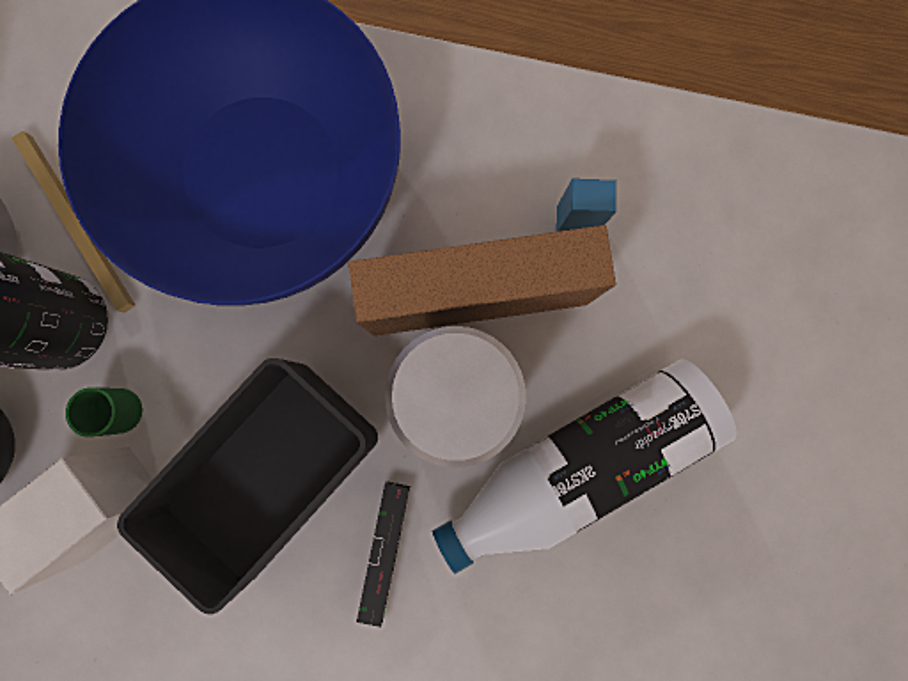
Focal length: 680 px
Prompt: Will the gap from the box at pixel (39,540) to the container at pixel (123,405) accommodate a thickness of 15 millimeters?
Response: nope

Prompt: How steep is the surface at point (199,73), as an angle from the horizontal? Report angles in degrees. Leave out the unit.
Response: 38

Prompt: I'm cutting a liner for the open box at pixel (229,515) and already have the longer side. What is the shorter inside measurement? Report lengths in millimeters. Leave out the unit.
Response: 73

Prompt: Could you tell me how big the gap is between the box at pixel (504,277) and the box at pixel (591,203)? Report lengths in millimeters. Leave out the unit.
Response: 15

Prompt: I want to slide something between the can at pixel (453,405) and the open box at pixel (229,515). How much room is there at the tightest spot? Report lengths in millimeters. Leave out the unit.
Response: 21

